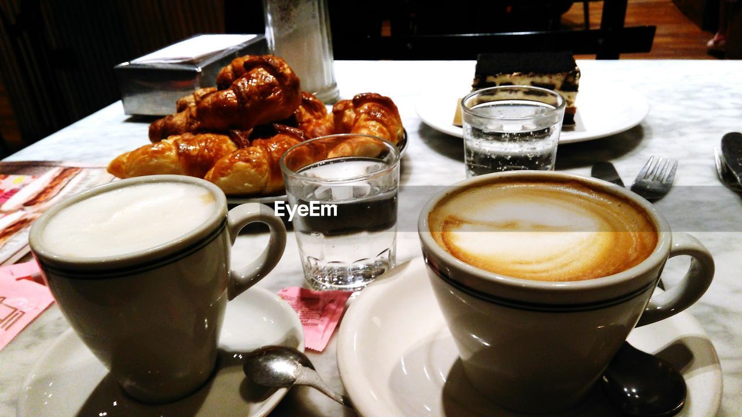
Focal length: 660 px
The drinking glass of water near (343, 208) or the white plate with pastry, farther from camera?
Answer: white plate with pastry
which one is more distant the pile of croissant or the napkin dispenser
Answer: napkin dispenser
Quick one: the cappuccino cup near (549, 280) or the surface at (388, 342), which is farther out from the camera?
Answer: surface at (388, 342)
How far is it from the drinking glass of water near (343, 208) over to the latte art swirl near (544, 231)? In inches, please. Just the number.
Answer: 5
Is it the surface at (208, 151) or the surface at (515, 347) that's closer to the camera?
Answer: surface at (515, 347)
